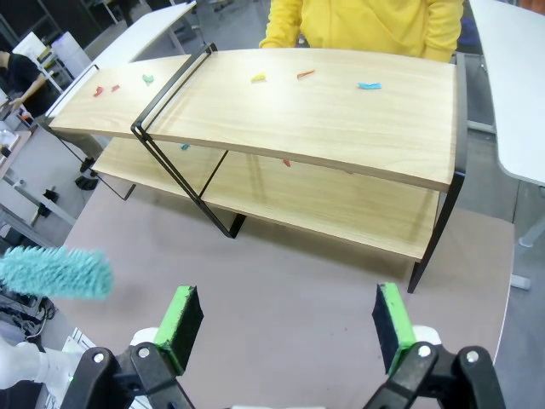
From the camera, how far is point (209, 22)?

119.2 in

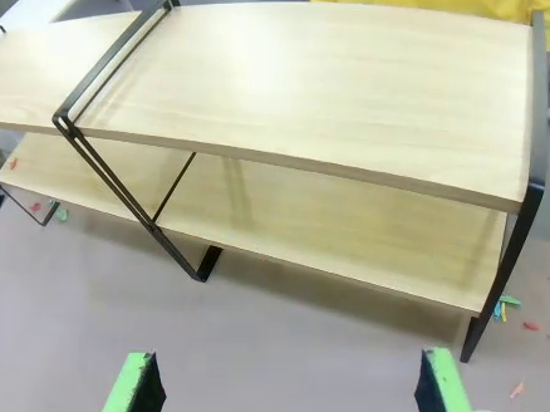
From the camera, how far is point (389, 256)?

17.7 in

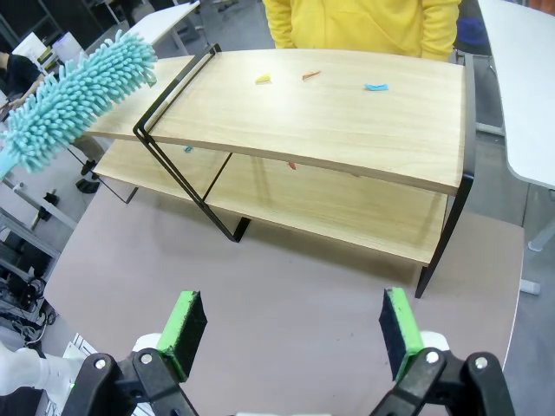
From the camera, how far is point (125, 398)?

3.5 in

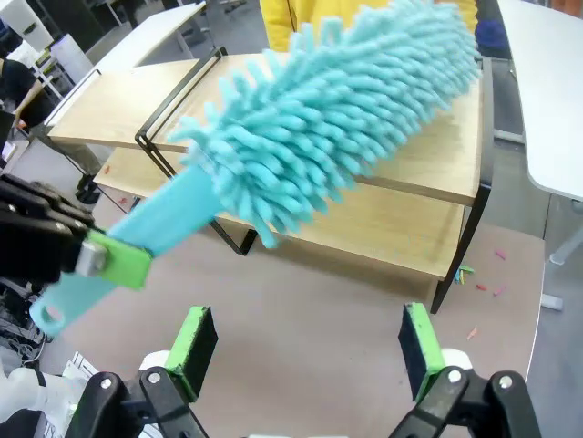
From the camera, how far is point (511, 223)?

49.7 in

